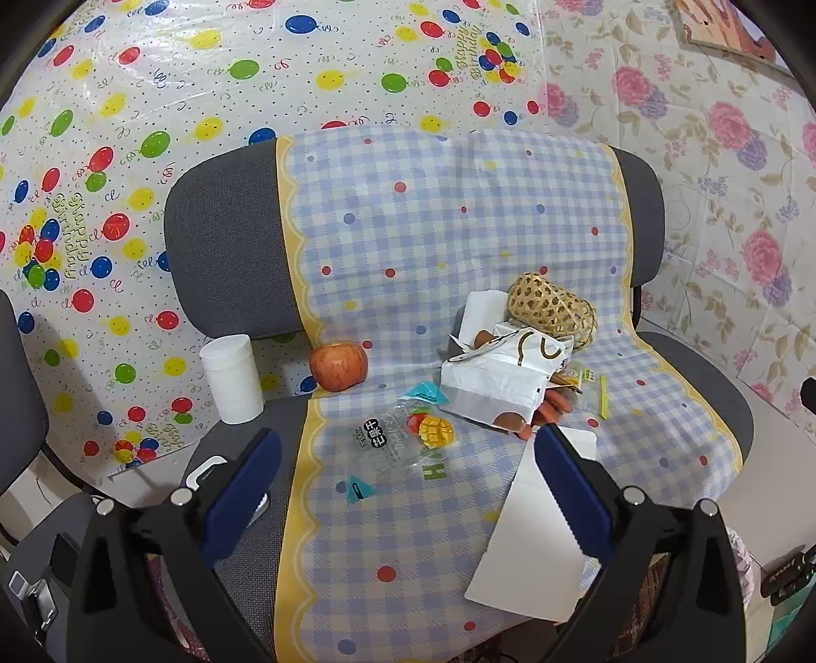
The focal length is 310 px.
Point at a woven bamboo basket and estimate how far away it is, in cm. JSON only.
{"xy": [551, 309], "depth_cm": 40.1}
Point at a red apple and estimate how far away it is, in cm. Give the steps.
Position in the image: (338, 366)
Opposite edges: (311, 371), (367, 362)
Apparent size = sqrt((367 - 311)**2 + (371 - 362)**2) = 57 px
Actual size ~ 7.9 cm
Depth = focal length * actual size / apparent size = 310 * 7.9 / 57 = 43.0 cm
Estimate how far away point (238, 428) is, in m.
0.365
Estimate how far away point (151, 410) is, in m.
0.475
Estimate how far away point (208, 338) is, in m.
0.490
